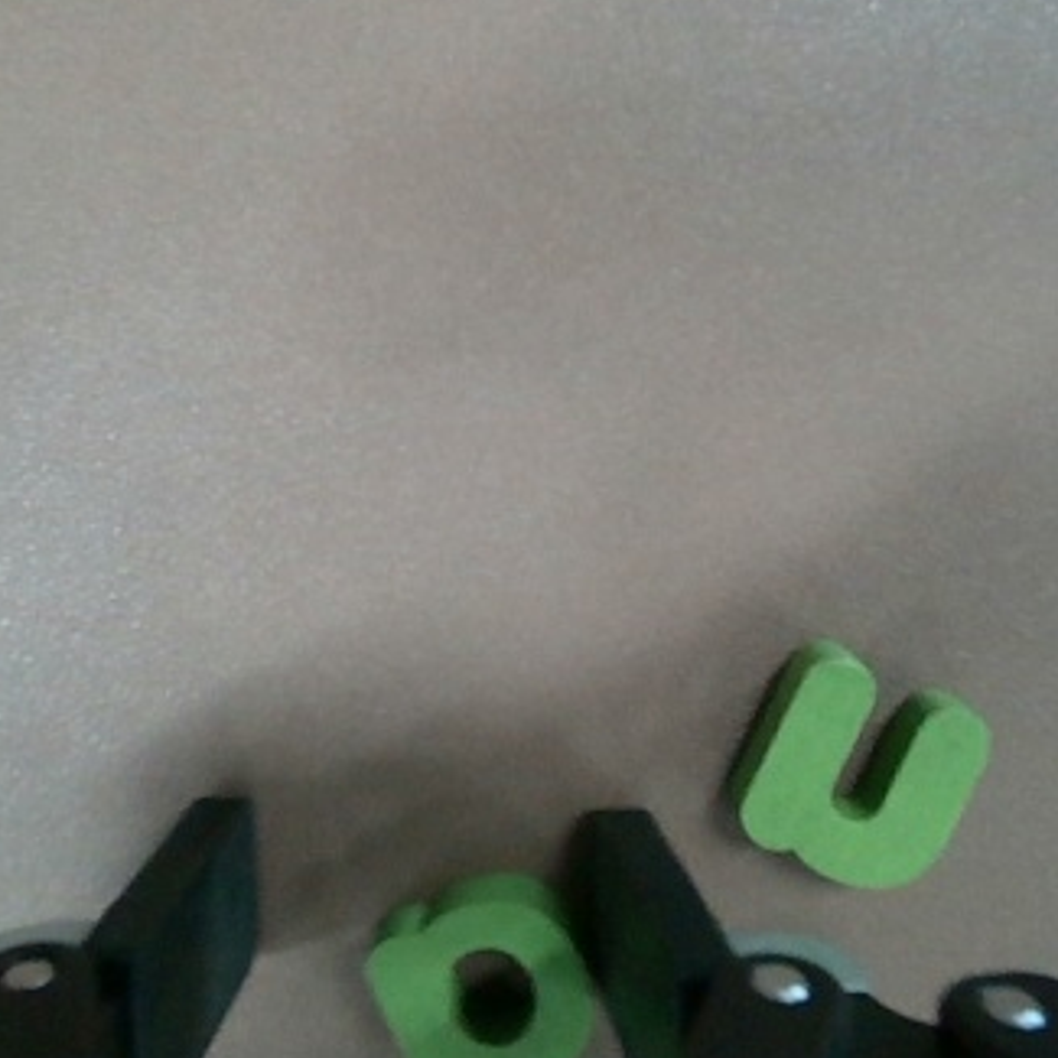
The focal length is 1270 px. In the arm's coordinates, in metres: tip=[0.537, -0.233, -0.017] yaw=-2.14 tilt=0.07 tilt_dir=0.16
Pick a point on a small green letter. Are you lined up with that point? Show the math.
Small green letter: at (486, 1040)
Going straight down, the gripper lands at: (422, 911)
Error right in the image ≈ 0.009 m
Error up in the image ≈ -0.008 m
Image right, in the arm's axes = (cos(yaw), sin(yaw)) = (cos(-2.14), sin(-2.14)) = (-0.539, -0.842)
Image up, in the arm's axes = (-sin(yaw), cos(yaw)) = (0.842, -0.539)
Move = error right · image right + error up · image up = 0.009 · (-0.539, -0.842) + (-0.008) · (0.842, -0.539) = (-0.012, -0.003) m
New position = tip + move = (0.537, -0.233) + (-0.012, -0.003) = (0.525, -0.236) m
Distance to move = √((-0.012)² + (-0.003)²) = 0.012 m
Lined up (within 0.02 m)? 0.012 < 0.02, so yes
